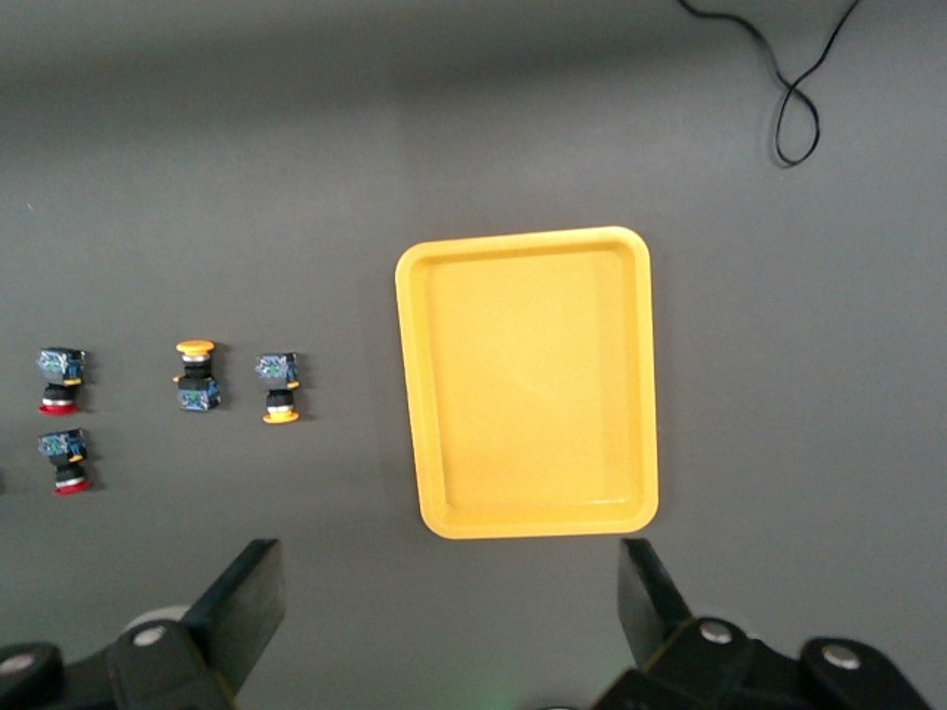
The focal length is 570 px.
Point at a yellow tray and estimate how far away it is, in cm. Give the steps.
Location: (527, 326)
Edge pixels: (520, 235), (538, 535)
Apparent size = sqrt((538 - 520)^2 + (535 - 235)^2) = 301 px
Real size: about 33.4 cm
Depth = focal length * real size / apparent size = 570 * 33.4 / 301 = 63.2 cm
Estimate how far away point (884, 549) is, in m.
0.636
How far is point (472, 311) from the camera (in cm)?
63.6
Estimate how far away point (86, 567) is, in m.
0.750
